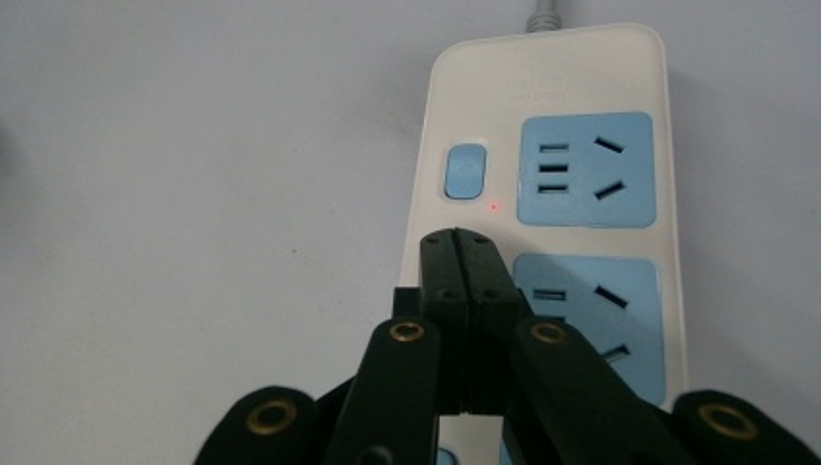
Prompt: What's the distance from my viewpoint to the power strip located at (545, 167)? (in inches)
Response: That's 4.6 in.

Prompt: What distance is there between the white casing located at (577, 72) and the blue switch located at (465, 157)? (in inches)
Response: Approximately 1.6 in.

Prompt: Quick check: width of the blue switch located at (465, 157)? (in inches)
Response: 0.4 in wide.

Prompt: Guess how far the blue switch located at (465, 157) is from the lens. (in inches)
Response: Approximately 5.0 in.

